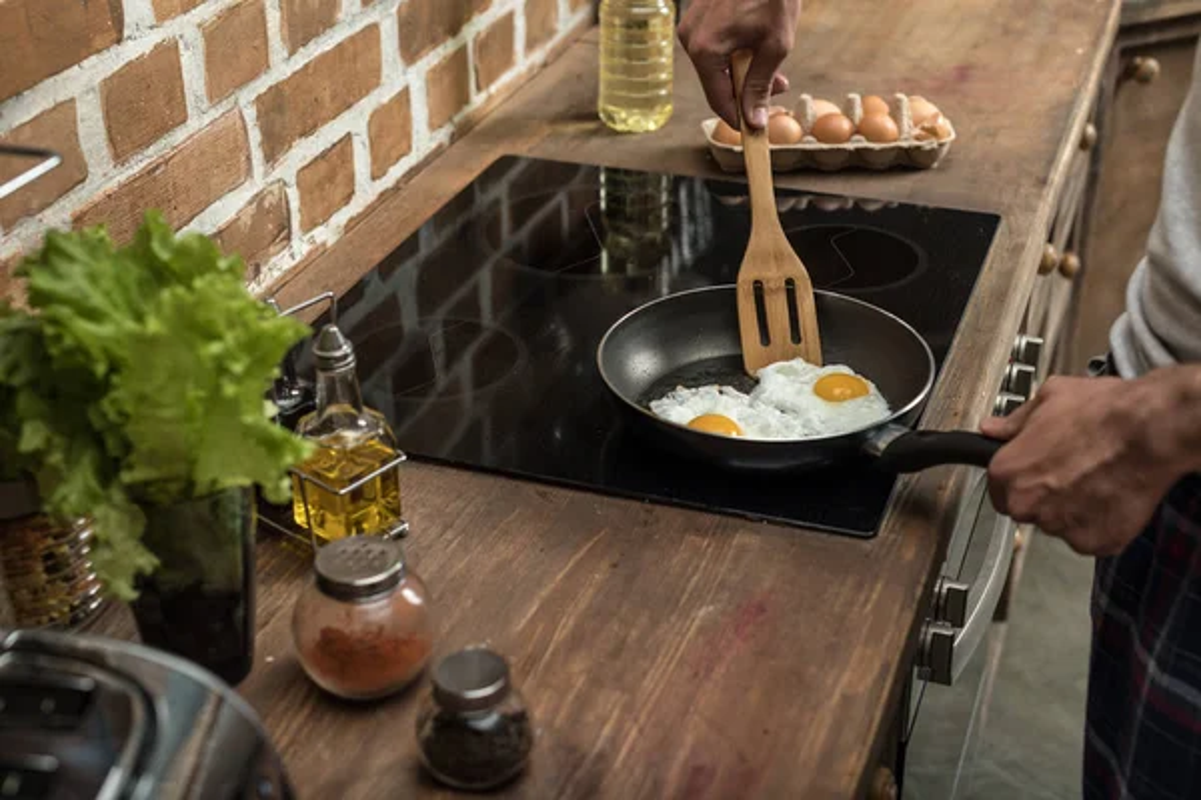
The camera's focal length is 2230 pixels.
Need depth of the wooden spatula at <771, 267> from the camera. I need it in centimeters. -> 197.9 centimeters.
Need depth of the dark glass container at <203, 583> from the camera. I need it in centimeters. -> 151.3 centimeters.
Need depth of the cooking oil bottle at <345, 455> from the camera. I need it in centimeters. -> 168.0 centimeters.
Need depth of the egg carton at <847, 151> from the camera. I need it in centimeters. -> 232.5 centimeters.
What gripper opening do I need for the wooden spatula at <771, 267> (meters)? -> Somewhere near 0.054 meters.
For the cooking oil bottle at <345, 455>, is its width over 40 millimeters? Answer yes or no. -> Yes.
